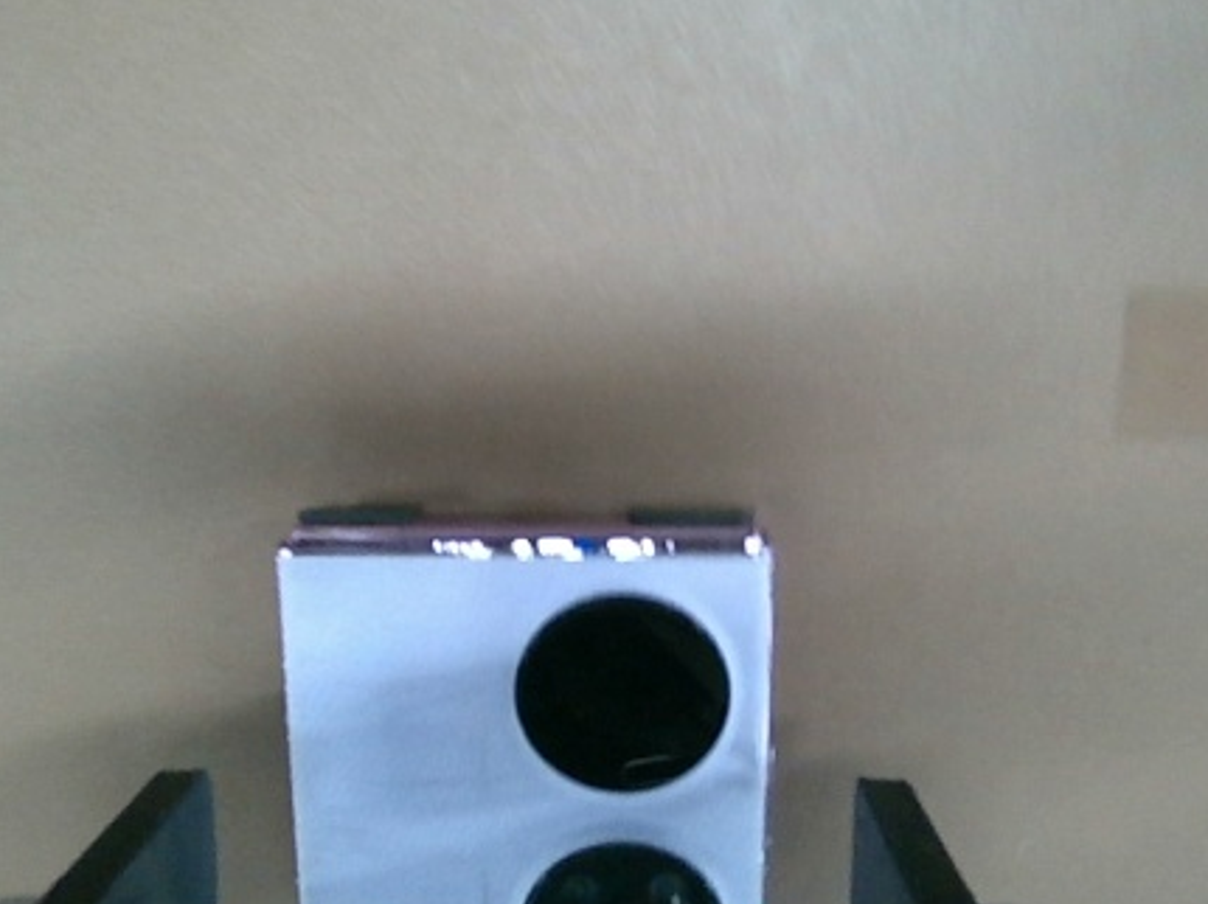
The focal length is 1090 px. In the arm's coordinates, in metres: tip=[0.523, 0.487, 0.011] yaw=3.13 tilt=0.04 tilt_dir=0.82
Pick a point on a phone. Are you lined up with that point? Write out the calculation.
Phone: pixel (411, 793)
Spot straight below the gripper: (542, 798)
Offset right in the image ≈ -0.015 m
Offset up in the image ≈ 0.012 m
Image right, in the arm's axes = (cos(yaw), sin(yaw)) = (cos(3.13), sin(3.13)) = (-1.000, 0.012)
Image up, in the arm's axes = (-sin(yaw), cos(yaw)) = (-0.012, -1.000)
Move = offset right · image right + offset up · image up = -0.015 · (-1.000, 0.012) + 0.012 · (-0.012, -1.000) = (0.015, -0.012) m
New position = tip + move = (0.523, 0.487) + (0.015, -0.012) = (0.538, 0.475) m
Distance to move = √(0.015² + (-0.012)²) = 0.019 m
Lined up (within 0.02 m)? 0.019 < 0.02, so yes
